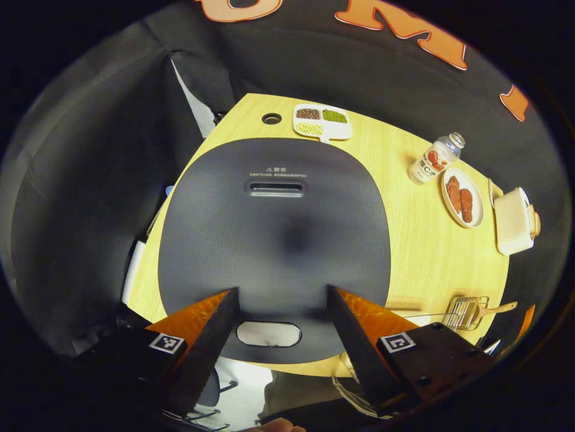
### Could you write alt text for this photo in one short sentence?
A gripper reaches over a table with a large dark board, a bottle, and dishes of food.

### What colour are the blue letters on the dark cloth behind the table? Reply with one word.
Orange

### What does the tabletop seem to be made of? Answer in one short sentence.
It seems to be made of light-coloured wood or a wood-look laminate.

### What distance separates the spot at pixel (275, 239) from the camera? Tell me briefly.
Estimated at 172 mm.

